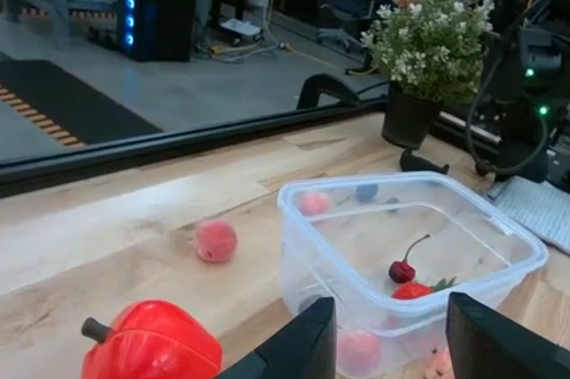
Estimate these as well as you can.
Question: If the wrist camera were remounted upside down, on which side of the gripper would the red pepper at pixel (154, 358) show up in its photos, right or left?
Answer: right

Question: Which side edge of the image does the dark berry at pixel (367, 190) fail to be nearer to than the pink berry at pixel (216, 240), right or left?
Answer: left

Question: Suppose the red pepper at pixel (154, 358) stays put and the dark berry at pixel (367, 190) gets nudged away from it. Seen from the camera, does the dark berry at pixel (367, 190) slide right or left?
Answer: right

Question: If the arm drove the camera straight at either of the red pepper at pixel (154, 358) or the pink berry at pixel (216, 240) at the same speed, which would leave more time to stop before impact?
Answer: the pink berry

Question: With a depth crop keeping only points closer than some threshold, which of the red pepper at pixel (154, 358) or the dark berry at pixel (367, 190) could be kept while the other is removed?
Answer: the red pepper

